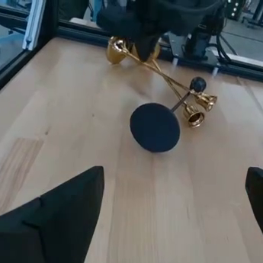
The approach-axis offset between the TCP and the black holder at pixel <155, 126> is 8.1 inches.
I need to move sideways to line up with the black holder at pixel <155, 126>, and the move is 0.4 inches to the left.
